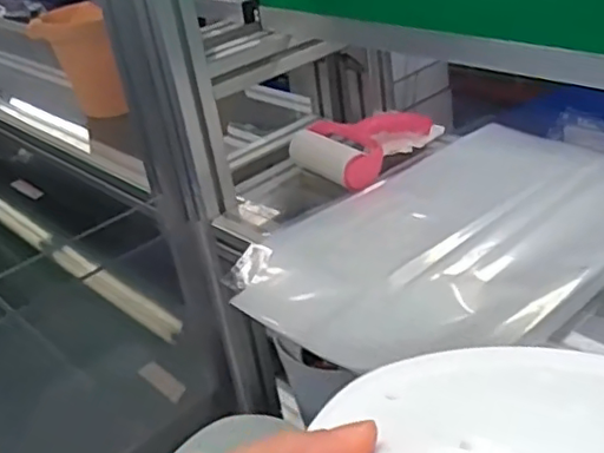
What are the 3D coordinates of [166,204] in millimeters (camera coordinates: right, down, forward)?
(-150, -24, 792)

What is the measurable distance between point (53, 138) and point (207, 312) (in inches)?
81.70

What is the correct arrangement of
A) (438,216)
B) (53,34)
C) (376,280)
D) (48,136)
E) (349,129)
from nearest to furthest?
(376,280) → (438,216) → (349,129) → (53,34) → (48,136)

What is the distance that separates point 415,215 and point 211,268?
0.812 feet

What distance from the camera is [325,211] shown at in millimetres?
707

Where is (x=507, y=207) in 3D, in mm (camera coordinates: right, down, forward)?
(194, -18, 655)

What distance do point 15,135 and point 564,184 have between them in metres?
2.35

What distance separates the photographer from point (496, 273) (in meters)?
0.58

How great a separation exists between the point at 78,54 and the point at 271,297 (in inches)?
22.80

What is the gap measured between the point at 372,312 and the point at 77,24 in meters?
0.69

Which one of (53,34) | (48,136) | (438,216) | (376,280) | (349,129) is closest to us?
(376,280)

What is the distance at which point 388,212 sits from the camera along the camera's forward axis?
675 millimetres

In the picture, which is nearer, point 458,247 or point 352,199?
point 458,247

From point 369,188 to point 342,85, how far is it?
0.22 meters

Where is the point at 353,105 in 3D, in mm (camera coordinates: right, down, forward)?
(65, -152, 878)

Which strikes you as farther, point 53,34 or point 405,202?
point 53,34

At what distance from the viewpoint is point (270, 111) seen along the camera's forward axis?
134.9 centimetres

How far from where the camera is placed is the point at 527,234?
616 millimetres

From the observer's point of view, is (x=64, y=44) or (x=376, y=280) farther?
(x=64, y=44)

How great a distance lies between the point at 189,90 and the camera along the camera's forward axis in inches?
26.52

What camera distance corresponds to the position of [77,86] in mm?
1037

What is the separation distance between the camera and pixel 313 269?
0.64 m

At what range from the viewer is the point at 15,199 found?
2.75 m
